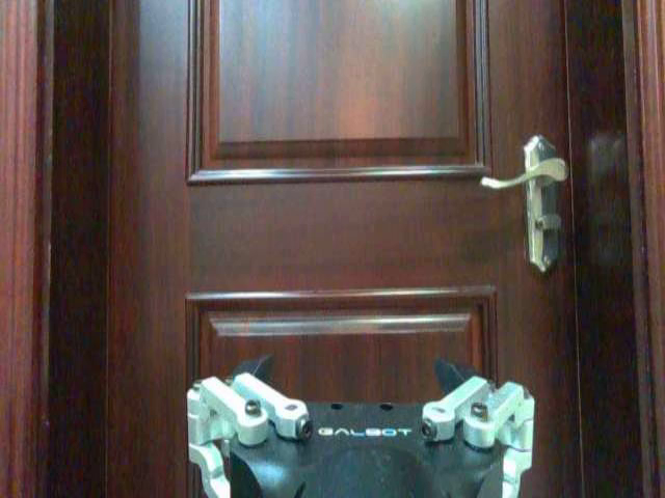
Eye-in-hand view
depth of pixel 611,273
42.2 centimeters
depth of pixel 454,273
49.1 centimeters
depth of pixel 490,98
50.0 centimeters
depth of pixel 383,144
49.7 centimeters
